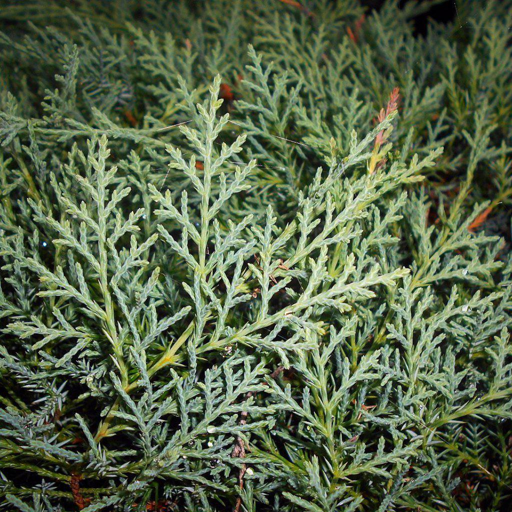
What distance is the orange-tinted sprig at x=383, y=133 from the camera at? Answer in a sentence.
The depth is 20.4 cm.
